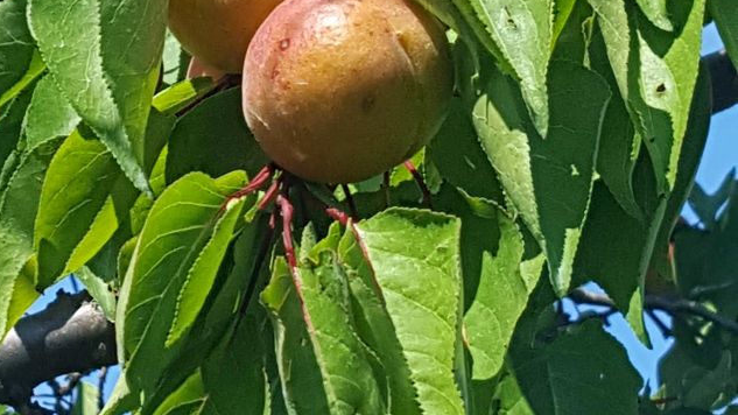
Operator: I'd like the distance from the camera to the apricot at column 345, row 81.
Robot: around 0.519 m
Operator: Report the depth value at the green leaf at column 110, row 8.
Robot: around 0.519 m
